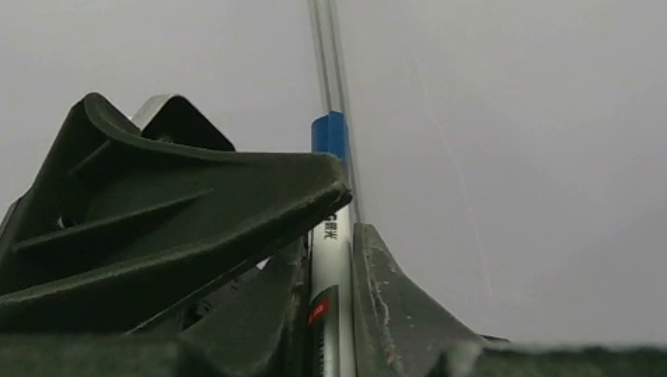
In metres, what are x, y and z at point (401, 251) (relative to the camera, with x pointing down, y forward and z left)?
(0.097, 0.939, -0.105)

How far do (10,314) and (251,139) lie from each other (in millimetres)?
769

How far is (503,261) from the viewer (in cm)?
81.5

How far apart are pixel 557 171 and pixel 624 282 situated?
0.491 feet

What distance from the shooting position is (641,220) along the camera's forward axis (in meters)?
0.680

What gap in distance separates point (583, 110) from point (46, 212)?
671mm

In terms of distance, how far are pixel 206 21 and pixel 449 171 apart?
1.326ft

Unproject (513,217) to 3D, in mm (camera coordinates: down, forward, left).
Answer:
(38, 793, -236)

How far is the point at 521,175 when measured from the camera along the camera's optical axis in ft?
2.545

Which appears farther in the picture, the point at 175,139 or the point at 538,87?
the point at 538,87

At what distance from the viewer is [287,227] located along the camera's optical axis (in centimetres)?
12.0

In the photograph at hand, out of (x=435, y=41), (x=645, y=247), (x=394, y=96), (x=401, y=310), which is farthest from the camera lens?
(x=394, y=96)

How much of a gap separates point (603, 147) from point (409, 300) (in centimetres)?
67.7

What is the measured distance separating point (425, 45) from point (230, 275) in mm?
782

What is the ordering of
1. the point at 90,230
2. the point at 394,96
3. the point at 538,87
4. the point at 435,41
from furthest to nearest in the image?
the point at 394,96
the point at 435,41
the point at 538,87
the point at 90,230

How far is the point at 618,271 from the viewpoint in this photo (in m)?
0.707

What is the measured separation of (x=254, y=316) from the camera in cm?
8.8

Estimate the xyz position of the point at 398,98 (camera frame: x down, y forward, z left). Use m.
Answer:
(-0.135, 0.906, -0.098)

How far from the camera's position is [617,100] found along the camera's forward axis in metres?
0.681

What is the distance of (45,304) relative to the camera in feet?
0.409

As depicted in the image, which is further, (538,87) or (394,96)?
(394,96)

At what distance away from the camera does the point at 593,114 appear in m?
0.701

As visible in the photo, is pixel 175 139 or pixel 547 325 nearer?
pixel 175 139
